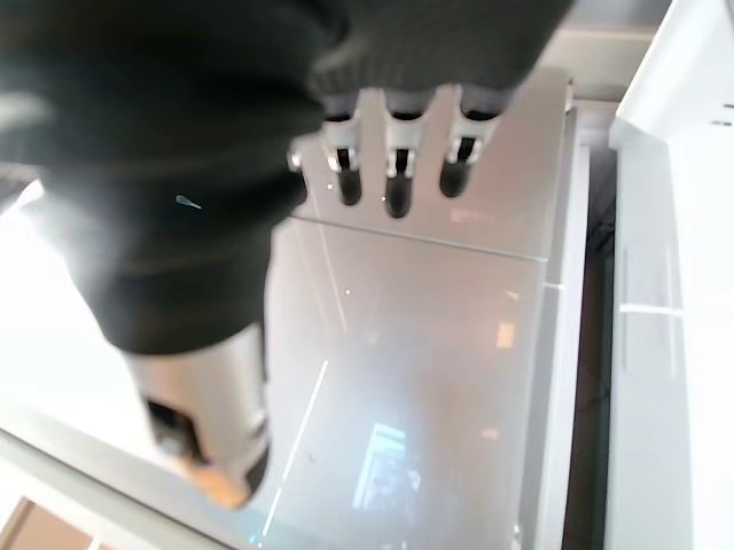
* **camera proximity the surface at (158, 339) vs the surface at (256, 410):** the surface at (158, 339)
* **camera range to the surface at (498, 100):** 13 centimetres
* **the surface at (139, 269) camera range:** 6 centimetres
* **the surface at (216, 219) z-depth:** 6 centimetres
* **distance from camera to the surface at (418, 70):** 7 centimetres
* **the surface at (320, 130) observed depth:** 7 centimetres
